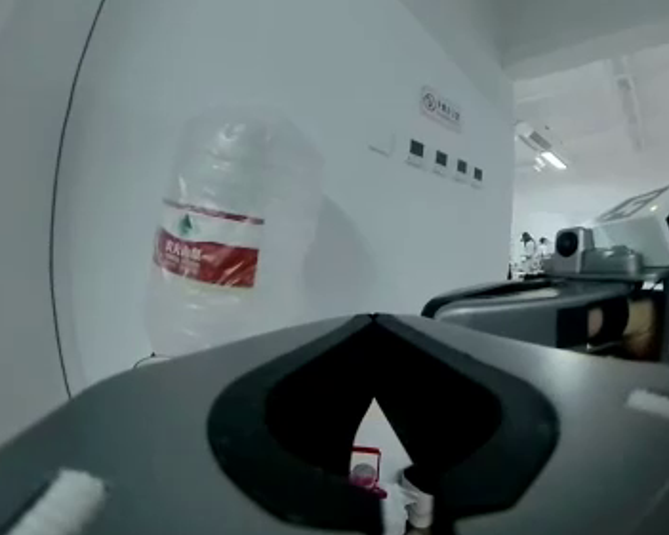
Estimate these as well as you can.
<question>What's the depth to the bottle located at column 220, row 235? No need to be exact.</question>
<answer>Approximately 0.39 metres</answer>
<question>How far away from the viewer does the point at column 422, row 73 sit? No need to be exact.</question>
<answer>Approximately 0.87 metres</answer>
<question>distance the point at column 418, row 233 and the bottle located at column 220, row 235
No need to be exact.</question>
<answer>Approximately 0.72 metres</answer>
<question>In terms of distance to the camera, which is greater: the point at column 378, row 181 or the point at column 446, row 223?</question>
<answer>The point at column 446, row 223</answer>
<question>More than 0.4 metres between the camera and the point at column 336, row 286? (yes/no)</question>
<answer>Yes</answer>
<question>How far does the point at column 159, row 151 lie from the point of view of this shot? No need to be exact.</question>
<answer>Approximately 0.51 metres</answer>
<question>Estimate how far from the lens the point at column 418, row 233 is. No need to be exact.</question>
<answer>Approximately 0.95 metres</answer>
